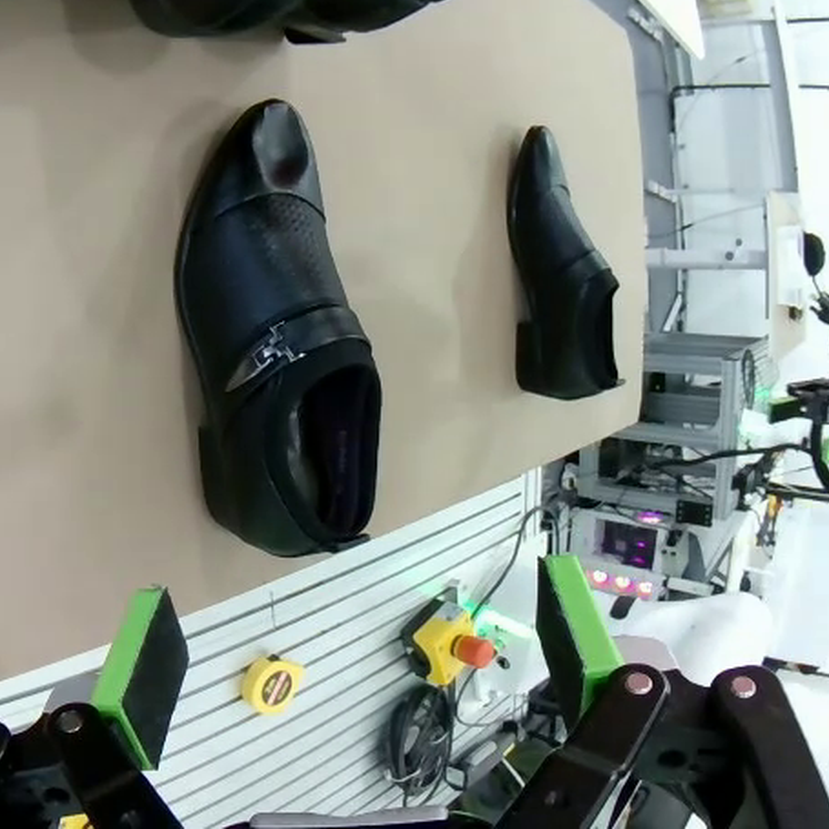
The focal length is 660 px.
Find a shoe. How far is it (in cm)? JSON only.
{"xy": [279, 345], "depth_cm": 34.5}
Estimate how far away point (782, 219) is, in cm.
206.4
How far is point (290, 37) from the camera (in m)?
0.39
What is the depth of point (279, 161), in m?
0.37
